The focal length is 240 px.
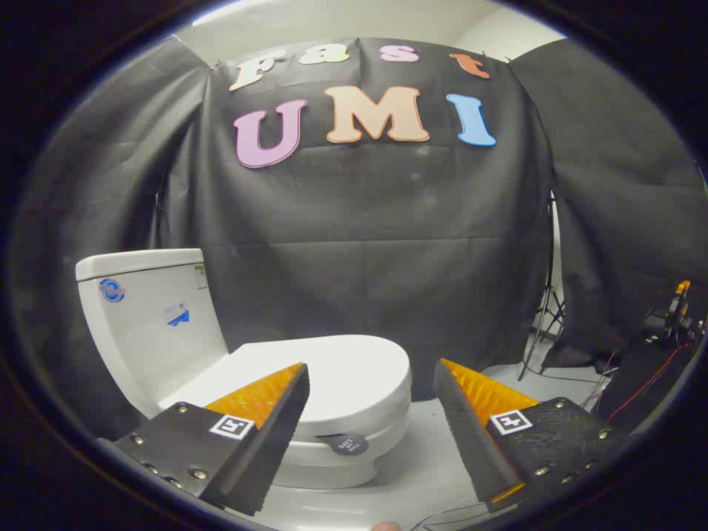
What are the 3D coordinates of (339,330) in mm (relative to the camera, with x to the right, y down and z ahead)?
(-60, 293, 929)

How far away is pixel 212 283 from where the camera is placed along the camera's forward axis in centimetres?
95.6

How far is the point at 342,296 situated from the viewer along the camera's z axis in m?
0.919

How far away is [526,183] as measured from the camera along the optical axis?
0.832 meters

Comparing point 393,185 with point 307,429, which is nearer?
point 307,429

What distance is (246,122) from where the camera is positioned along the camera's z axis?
90.9 centimetres

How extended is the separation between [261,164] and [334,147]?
1.061 ft

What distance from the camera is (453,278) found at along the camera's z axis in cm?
86.6

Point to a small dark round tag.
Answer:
(347,443)

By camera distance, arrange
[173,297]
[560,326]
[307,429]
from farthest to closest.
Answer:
[560,326] → [173,297] → [307,429]

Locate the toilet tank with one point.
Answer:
(146,324)

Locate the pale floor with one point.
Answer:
[434,472]

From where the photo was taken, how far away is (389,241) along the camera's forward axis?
895 mm

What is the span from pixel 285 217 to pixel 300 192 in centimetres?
12.9

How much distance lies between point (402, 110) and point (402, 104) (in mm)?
50

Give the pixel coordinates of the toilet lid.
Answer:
[344,369]

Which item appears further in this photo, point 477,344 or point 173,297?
point 477,344

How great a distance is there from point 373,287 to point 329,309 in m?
0.199

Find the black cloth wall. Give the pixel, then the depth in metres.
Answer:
(375, 243), 0.899 metres

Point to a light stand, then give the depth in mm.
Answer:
[547,295], 831 mm

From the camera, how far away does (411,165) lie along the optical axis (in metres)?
0.878

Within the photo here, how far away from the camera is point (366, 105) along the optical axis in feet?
2.839

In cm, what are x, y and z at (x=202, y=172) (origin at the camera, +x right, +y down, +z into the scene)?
(-71.8, -50.0, 89.3)
